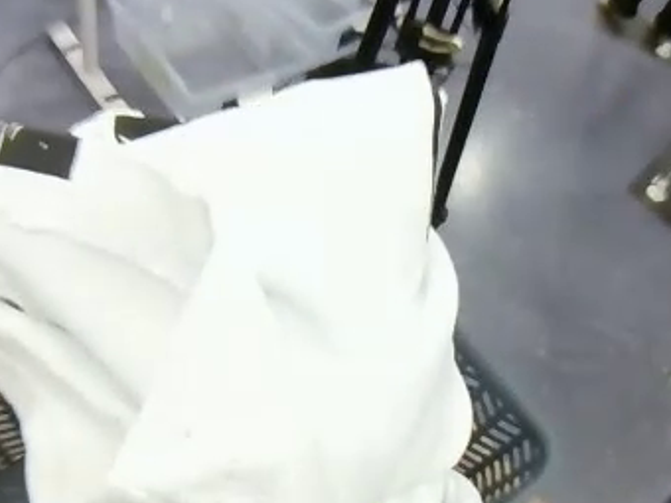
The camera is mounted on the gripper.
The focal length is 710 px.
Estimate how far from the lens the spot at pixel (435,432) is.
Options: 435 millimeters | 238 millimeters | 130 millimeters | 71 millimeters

130 millimeters

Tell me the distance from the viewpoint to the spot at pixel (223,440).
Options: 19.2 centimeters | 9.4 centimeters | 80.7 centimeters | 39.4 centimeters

9.4 centimeters

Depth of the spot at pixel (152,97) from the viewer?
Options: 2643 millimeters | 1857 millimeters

1857 millimeters

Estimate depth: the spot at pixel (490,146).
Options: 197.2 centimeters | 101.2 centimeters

197.2 centimeters

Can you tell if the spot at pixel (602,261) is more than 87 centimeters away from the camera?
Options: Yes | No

Yes

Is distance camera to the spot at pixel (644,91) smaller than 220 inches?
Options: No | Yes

Yes

